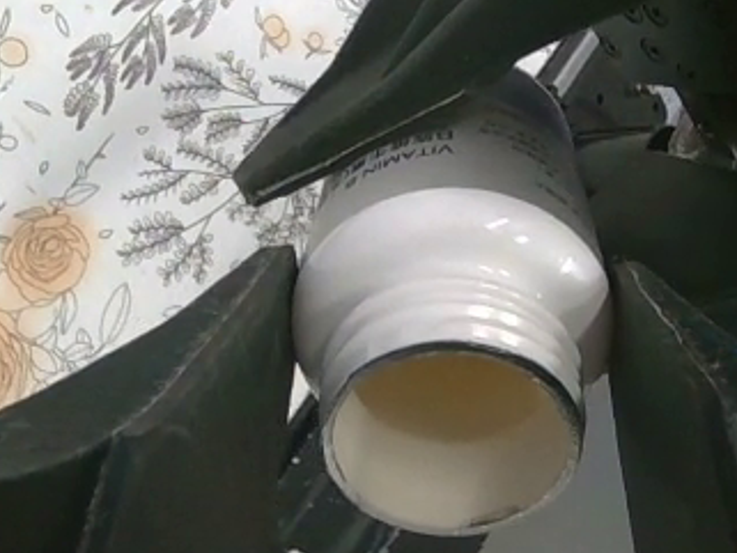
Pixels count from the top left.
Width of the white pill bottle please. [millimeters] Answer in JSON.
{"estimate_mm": 47}
